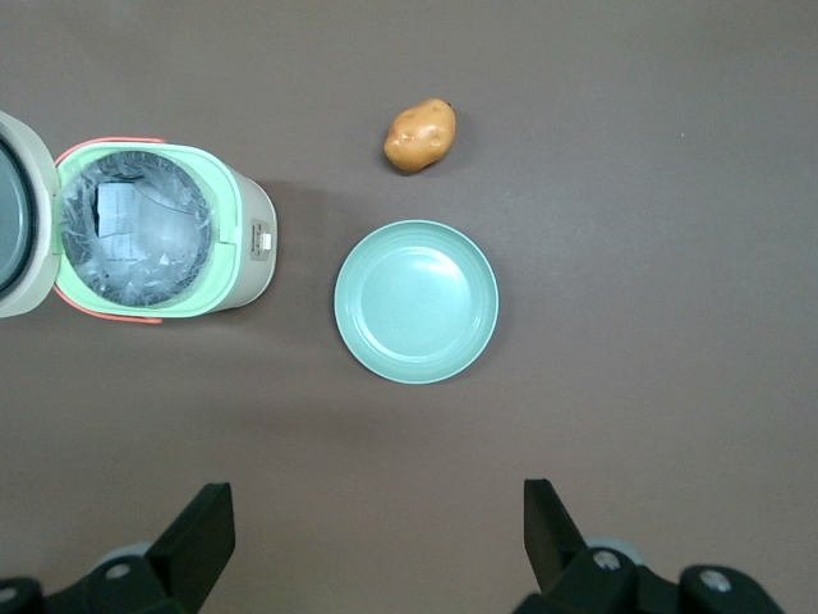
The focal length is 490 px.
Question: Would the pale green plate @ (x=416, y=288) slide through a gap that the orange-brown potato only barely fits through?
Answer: No.

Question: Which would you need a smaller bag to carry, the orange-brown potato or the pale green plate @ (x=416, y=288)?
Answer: The orange-brown potato.

